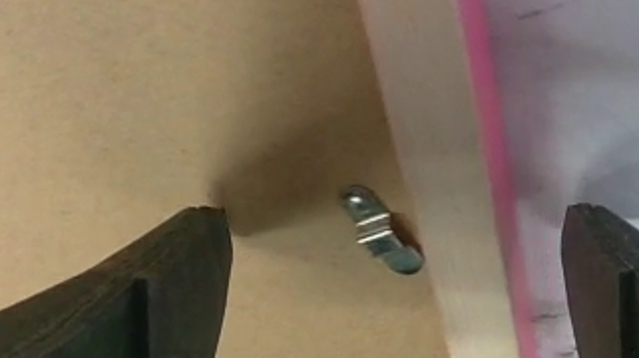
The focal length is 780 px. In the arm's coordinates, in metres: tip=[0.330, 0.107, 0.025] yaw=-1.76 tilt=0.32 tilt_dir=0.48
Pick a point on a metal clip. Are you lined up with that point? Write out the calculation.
Metal clip: at (379, 229)
Where the gripper would land: (395, 224)
Error right in the image ≈ -0.003 m
Error up in the image ≈ -0.001 m
Image right, in the arm's axes = (cos(yaw), sin(yaw)) = (cos(-1.76), sin(-1.76)) = (-0.188, -0.982)
Image up, in the arm's axes = (-sin(yaw), cos(yaw)) = (0.982, -0.188)
Move = error right × image right + error up × image up = -0.003 × (-0.188, -0.982) + (-0.001) × (0.982, -0.188) = (0.000, 0.003) m
Target = tip + move = (0.330, 0.107) + (0.000, 0.003) = (0.330, 0.110) m
Distance to move = √(0.000² + 0.003²) = 0.003 m
Lined up (within 0.02 m)? 0.003 < 0.02, so yes
